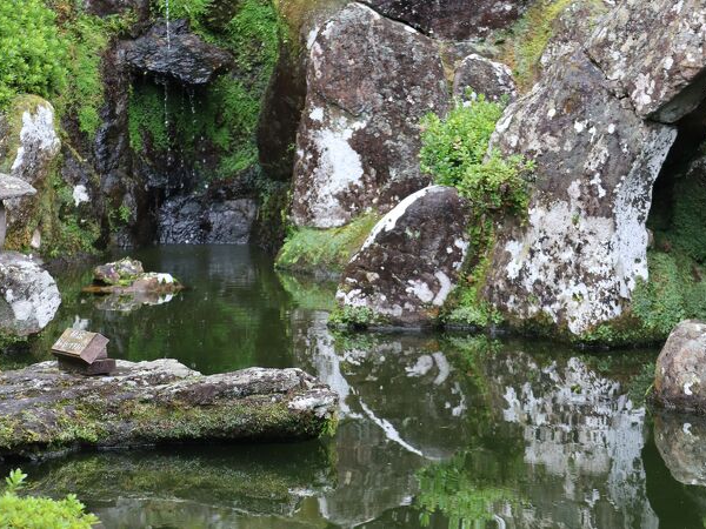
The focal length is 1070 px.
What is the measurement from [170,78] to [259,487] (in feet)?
63.1

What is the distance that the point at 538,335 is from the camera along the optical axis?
14248 mm

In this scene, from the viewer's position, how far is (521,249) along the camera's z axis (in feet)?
47.5

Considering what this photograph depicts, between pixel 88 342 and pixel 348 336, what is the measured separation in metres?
5.53

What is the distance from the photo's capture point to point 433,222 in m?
15.1

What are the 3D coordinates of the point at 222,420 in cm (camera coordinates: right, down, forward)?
(-113, 136, 933)

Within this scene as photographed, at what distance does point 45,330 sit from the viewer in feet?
48.2

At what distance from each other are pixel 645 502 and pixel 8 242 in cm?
1447

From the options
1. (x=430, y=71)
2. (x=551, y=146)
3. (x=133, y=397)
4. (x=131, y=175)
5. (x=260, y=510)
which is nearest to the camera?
(x=260, y=510)

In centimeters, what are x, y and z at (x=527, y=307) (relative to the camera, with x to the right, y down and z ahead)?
(233, 57, 1430)

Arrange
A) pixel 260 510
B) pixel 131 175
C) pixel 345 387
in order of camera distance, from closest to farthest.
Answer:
pixel 260 510
pixel 345 387
pixel 131 175

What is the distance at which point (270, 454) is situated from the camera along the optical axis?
926 cm

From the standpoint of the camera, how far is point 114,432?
9339 mm

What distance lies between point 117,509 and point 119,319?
8.25 metres

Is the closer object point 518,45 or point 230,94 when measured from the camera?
point 518,45

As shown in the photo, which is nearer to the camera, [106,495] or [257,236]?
[106,495]

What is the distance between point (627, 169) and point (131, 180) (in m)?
15.3

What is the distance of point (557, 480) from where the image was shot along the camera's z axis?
28.2ft

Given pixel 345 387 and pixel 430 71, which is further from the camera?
pixel 430 71

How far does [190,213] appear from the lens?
27.5 meters

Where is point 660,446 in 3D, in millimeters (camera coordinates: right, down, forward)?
(2738, 1618, 9553)

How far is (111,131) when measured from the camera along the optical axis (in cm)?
2496

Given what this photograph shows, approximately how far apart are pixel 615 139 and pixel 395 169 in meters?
7.81
